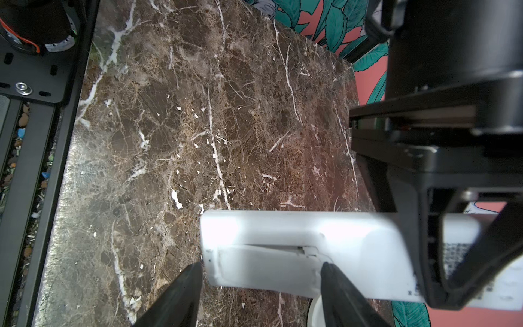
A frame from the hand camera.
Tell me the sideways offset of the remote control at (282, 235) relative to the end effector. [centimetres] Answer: right 1.5 centimeters
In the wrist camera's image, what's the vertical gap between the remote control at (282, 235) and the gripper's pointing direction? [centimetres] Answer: up 0.8 centimeters
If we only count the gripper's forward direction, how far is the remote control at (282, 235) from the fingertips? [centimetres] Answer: 1.7 centimeters
